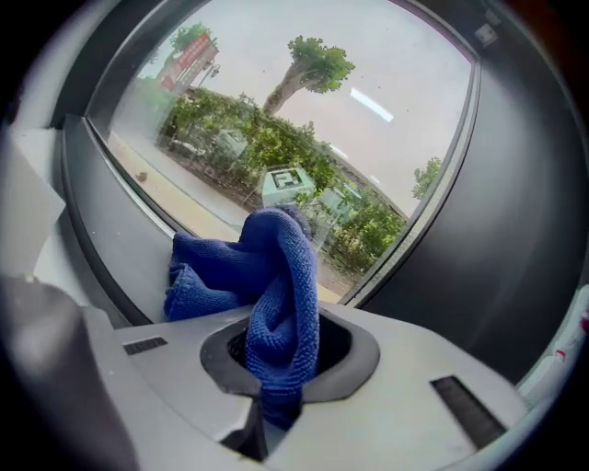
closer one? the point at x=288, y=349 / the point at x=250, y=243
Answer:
point at x=288, y=349
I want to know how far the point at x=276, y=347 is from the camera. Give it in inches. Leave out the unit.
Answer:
2.5
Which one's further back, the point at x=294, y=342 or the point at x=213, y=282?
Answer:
point at x=213, y=282
